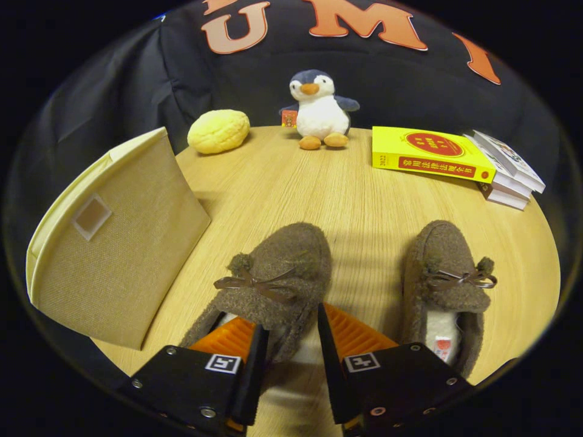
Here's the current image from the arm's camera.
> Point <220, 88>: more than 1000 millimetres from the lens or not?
No.
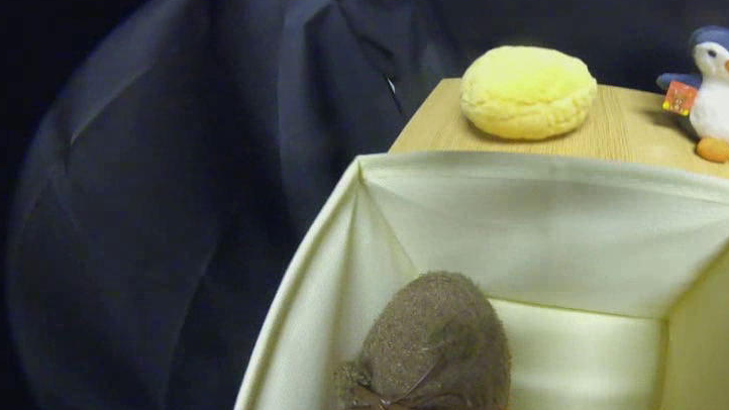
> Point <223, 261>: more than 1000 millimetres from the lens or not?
No.
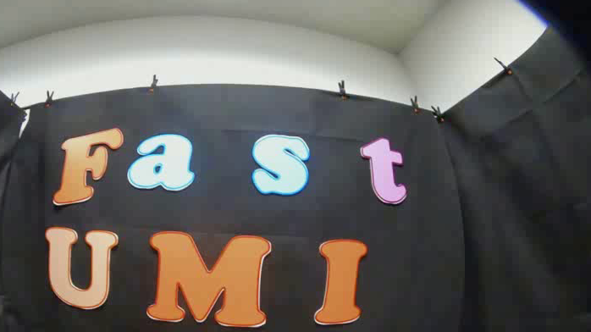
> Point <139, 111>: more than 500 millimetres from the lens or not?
Yes.
